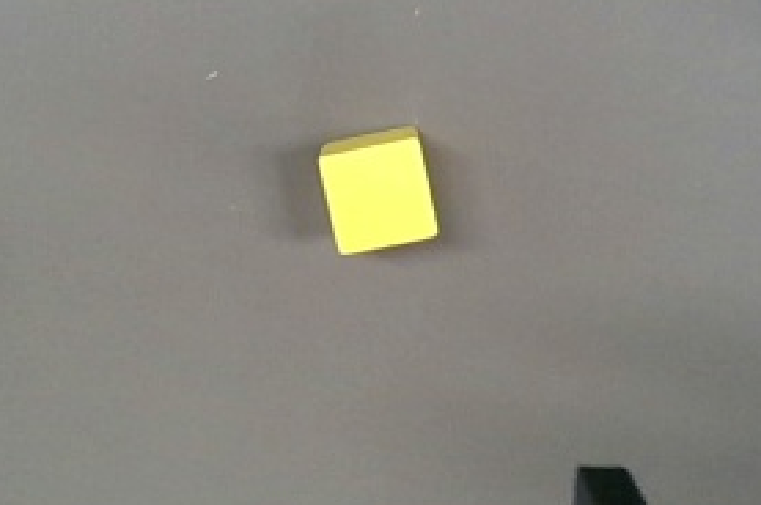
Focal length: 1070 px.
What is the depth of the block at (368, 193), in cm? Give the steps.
True size ≈ 5.4 cm
Edges: (322, 202), (432, 181)
Size in pixels = sqrt((432 - 322)^2 + (202 - 181)^2) = 112 px
Depth = focal length * true size / size in pixels = 1070 * 5.4 / 112 = 51.6 cm
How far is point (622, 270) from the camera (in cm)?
55.9
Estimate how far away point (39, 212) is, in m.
0.569
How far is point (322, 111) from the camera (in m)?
0.557
